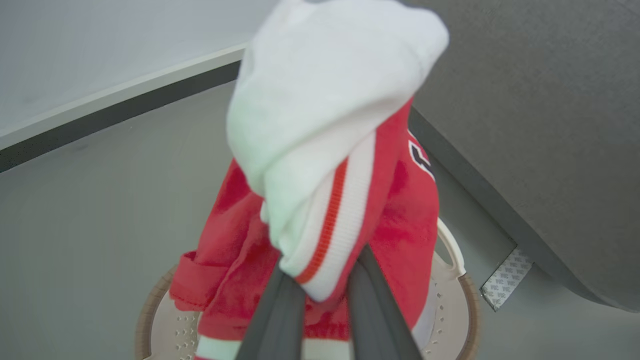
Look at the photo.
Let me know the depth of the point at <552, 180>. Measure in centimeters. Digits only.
28.7

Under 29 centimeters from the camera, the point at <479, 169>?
no

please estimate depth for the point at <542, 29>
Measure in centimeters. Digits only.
23.4

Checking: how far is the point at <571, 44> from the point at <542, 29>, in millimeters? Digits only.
31

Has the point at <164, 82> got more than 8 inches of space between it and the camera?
yes

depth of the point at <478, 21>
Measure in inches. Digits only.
10.8

